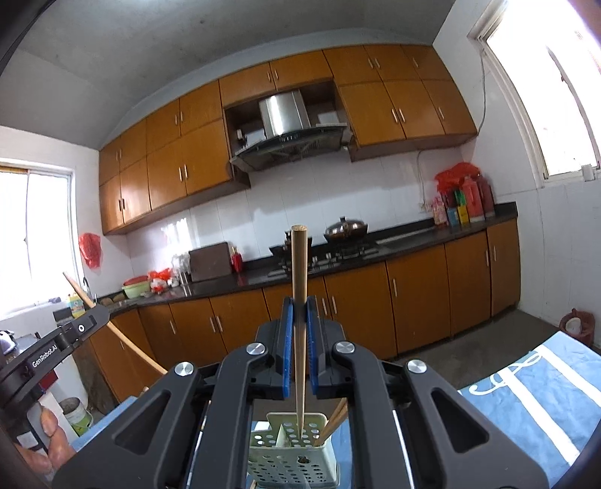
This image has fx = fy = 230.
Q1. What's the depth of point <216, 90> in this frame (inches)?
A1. approximately 61.0 in

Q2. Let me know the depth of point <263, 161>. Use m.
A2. approximately 1.725 m

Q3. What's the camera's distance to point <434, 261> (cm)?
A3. approximately 127.4 cm

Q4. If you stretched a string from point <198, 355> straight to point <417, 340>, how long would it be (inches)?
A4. approximately 62.2 in

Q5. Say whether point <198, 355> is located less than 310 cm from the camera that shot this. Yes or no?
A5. yes

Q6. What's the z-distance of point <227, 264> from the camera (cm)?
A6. approximately 194.5 cm

